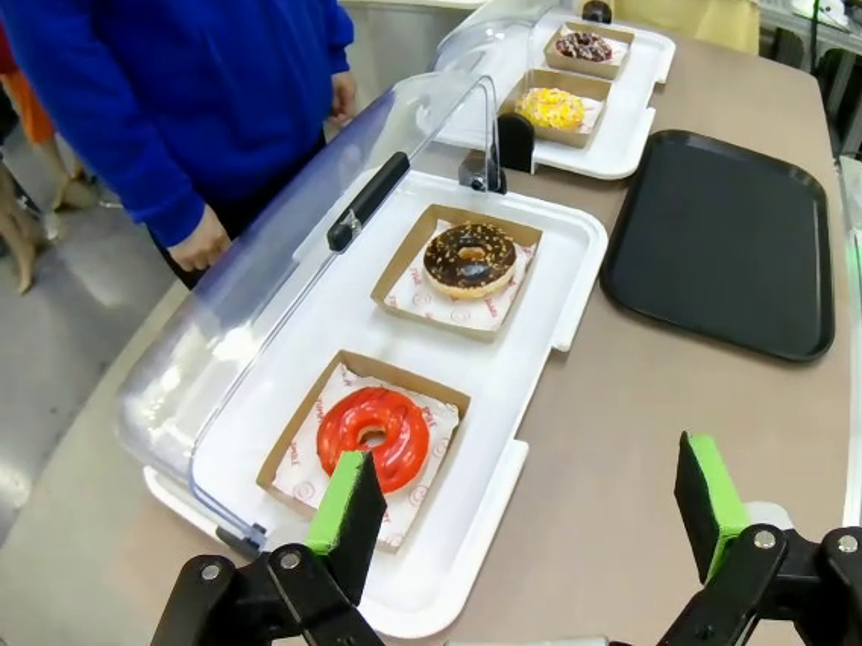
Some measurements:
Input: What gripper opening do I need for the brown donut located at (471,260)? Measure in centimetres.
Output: 9.3 cm
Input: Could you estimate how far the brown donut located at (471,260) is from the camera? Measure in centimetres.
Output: 54.7 cm
